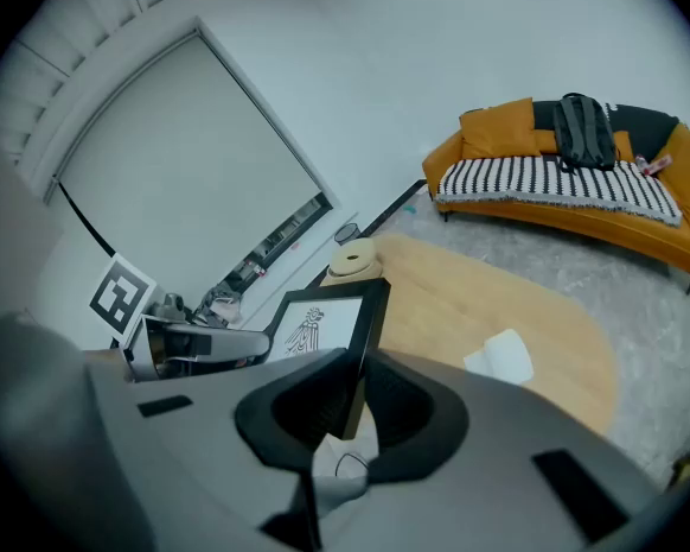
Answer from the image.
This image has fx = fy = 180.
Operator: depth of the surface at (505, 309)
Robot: I'd say 32.0cm.
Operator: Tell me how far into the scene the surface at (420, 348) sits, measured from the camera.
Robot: It's about 40.0cm away.
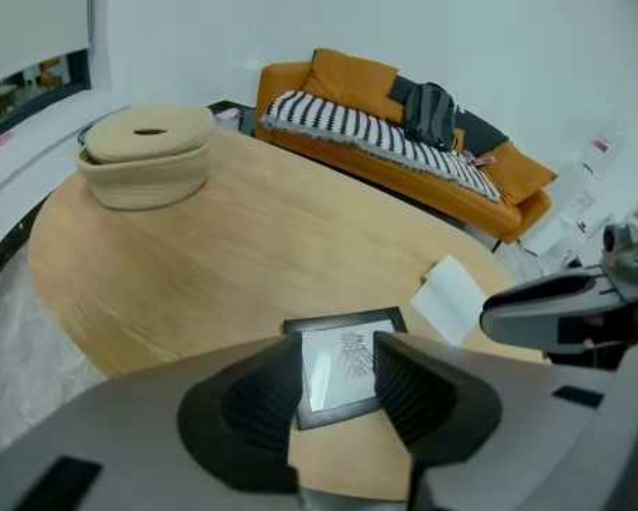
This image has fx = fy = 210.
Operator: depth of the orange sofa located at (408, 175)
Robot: I'd say 91.9cm.
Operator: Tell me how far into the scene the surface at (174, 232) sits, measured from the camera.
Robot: It's about 26.7cm away.
